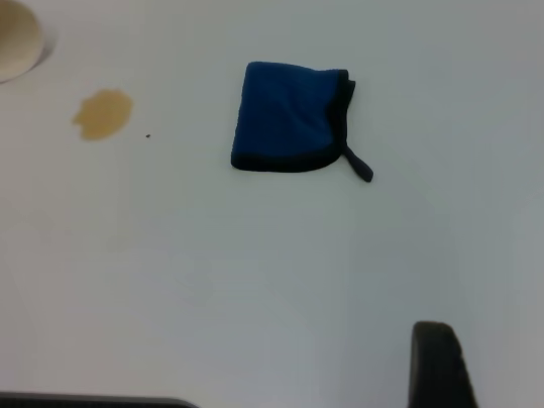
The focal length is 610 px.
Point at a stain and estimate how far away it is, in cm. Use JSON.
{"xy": [103, 115], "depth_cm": 60.2}
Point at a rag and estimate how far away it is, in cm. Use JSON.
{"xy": [288, 116], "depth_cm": 58.6}
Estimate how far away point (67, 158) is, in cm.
57.5
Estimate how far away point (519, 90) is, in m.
0.616
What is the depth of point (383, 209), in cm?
54.3
